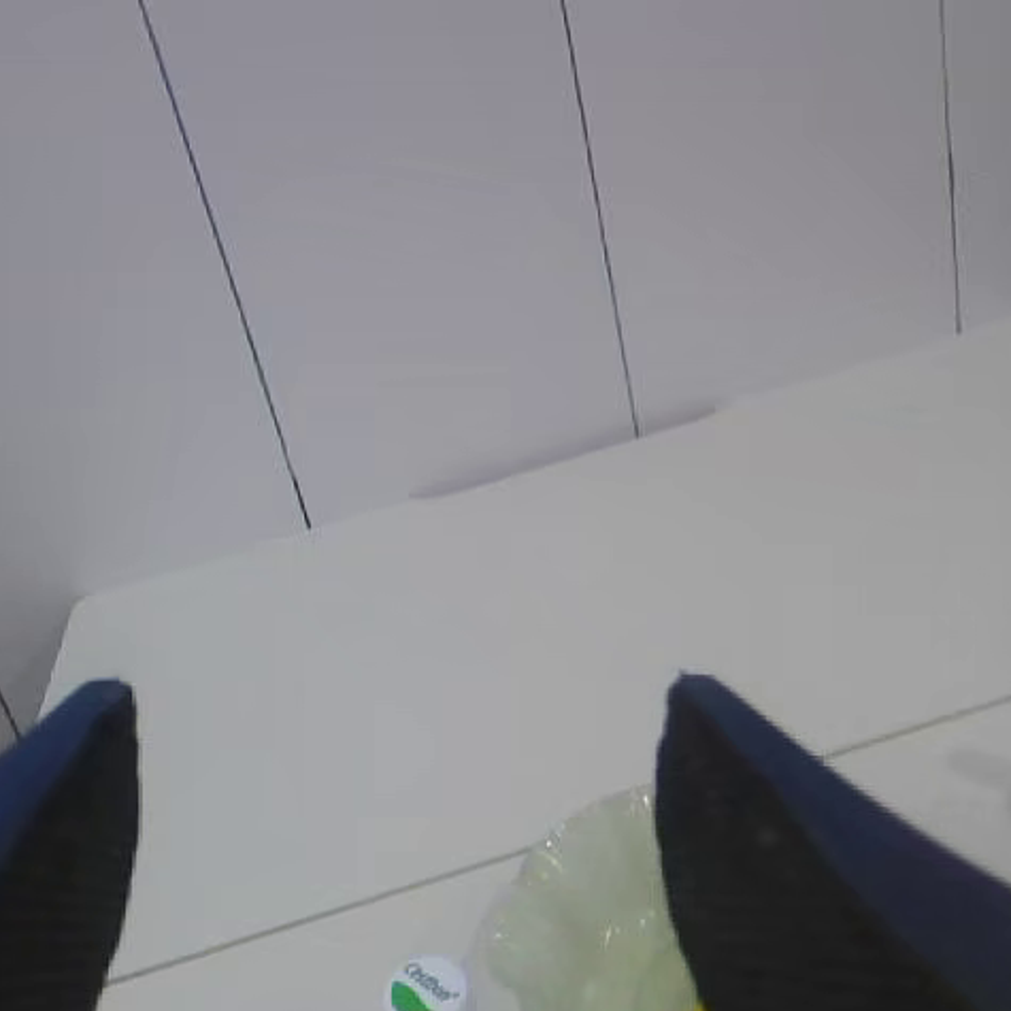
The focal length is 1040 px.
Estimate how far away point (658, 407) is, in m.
1.225
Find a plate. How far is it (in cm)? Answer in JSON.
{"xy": [575, 926], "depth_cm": 56.3}
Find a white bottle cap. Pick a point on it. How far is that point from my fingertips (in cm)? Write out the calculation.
Where the fingertips would meet: at (396, 752), depth ≈ 12.0 cm
White bottle cap: at (426, 988), depth ≈ 36.1 cm
Forward = object depth - fingertip depth = 36.1 - 12.0 = 24.1 cm
Right of the fingertips ≈ 1.5 cm
Down from the fingertips ≈ 14.3 cm
Total distance = sqrt(forward^2 + right^2 + down^2) = sqrt(24.1^2 + 1.5^2 + 14.3^2) = 28.1 cm
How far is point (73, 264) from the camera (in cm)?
105.4
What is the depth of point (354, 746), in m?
0.810
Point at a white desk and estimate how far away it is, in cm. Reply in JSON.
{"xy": [545, 637], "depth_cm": 88.7}
